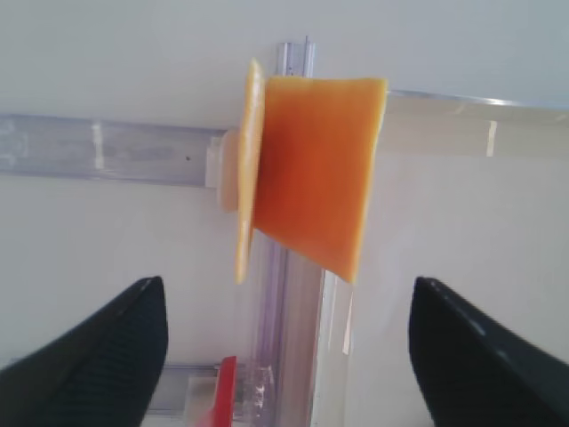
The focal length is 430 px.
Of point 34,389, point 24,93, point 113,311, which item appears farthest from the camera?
point 24,93

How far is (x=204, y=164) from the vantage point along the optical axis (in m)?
0.258

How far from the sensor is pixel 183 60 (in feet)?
0.813

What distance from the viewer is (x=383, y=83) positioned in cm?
17.0

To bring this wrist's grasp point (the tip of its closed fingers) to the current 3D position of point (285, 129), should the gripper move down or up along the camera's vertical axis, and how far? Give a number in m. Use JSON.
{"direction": "up", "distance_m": 0.060}

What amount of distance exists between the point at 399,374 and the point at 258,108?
0.217 meters

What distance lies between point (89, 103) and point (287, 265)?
0.491 feet

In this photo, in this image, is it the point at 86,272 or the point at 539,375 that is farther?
the point at 86,272

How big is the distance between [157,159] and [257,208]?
0.222 feet

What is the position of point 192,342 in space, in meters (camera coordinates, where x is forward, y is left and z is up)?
(0.278, 0.059, -0.094)

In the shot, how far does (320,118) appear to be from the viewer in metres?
0.197

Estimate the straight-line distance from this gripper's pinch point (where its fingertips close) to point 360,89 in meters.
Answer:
0.095

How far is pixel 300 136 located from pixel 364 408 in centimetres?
19.8

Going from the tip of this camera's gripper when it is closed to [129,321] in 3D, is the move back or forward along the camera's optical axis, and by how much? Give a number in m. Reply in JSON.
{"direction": "back", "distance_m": 0.028}

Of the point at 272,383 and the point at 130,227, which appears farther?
the point at 272,383

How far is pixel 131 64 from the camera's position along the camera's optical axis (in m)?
0.247

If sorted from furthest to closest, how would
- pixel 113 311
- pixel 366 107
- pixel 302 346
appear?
pixel 302 346
pixel 366 107
pixel 113 311

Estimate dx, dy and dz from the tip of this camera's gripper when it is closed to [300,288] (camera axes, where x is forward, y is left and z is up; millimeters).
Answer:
(154, -8, -31)

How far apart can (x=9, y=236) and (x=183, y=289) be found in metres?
0.106

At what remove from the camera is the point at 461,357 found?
3.52 inches

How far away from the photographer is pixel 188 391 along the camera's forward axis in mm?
278

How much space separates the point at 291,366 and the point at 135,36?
22.1cm

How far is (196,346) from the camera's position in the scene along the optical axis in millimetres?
278

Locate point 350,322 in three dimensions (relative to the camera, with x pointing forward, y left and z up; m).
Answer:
(0.284, -0.042, -0.083)

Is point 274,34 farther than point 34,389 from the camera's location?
Yes

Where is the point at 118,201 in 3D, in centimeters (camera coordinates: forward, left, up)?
(25.9, 9.9, -0.4)

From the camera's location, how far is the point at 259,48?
249 mm
